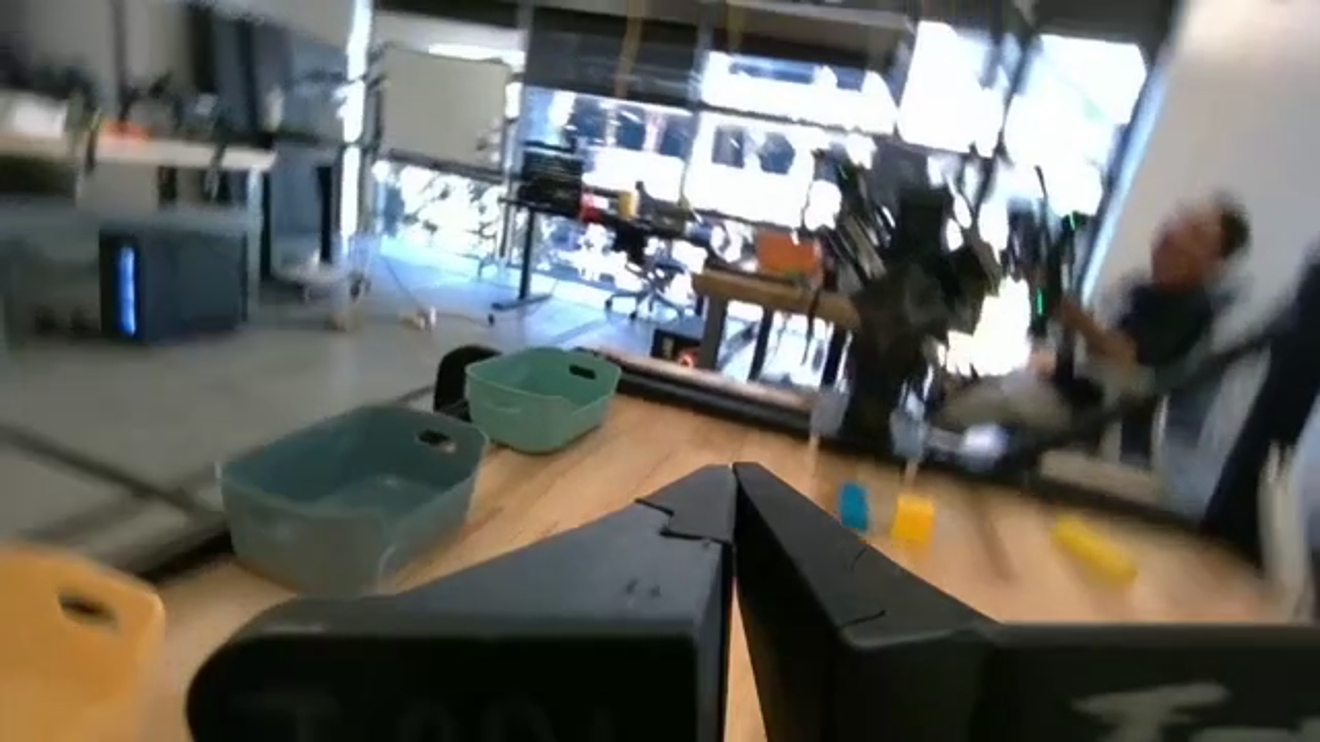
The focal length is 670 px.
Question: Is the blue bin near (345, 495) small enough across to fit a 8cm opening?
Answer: No

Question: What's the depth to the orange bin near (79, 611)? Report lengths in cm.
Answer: 27.1cm

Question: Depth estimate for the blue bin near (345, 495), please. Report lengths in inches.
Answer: 18.3in

